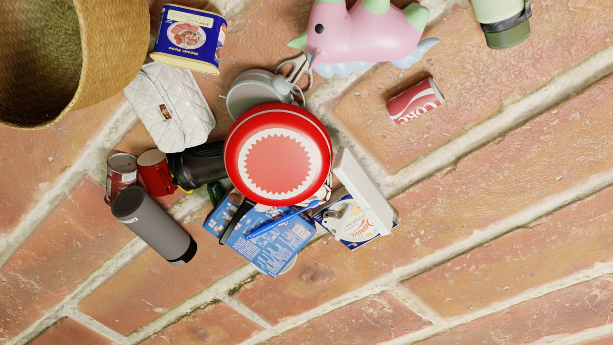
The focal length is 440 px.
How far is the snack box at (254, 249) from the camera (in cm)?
98.7
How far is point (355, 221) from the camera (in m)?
0.980
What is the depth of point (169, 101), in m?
0.826
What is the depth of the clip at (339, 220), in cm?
96.8
